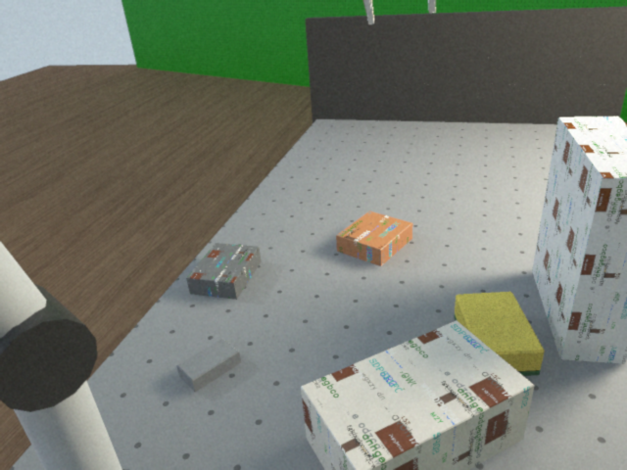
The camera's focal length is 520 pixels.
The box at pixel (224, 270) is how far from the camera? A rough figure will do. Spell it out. Sixty-six centimetres
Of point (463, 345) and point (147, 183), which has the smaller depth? Point (463, 345)
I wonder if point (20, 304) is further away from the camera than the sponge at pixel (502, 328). Nope
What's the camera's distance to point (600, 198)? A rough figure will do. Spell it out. Forty-three centimetres
